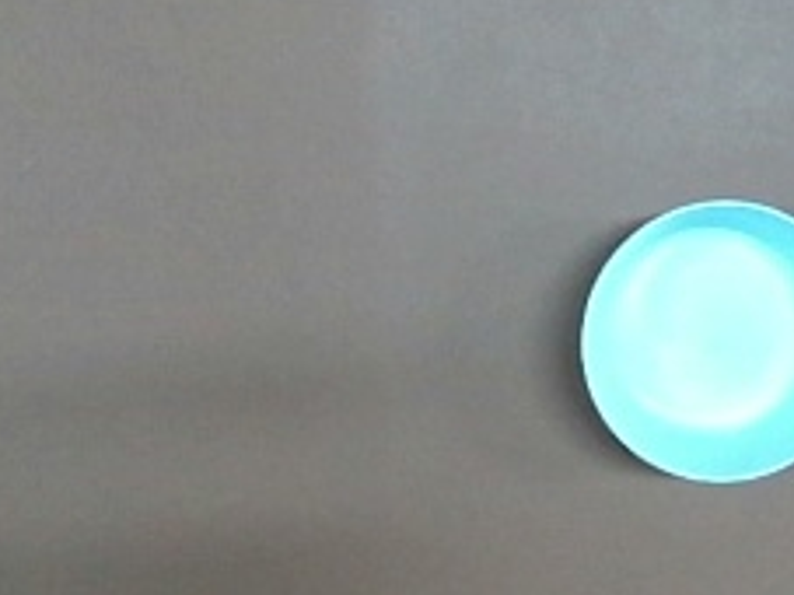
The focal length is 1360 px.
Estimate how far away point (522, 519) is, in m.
0.624
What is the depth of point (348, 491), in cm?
62.1
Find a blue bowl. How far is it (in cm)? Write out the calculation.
Position in the image: (722, 327)
Edge pixels: (722, 201), (722, 481)
Apparent span = 481 - 201 = 280 px
Physical span ≈ 12.3 cm
Depth = focal length * physical span / apparent span = 1360 * 12.3 / 280 = 59.7 cm
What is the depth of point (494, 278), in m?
0.613
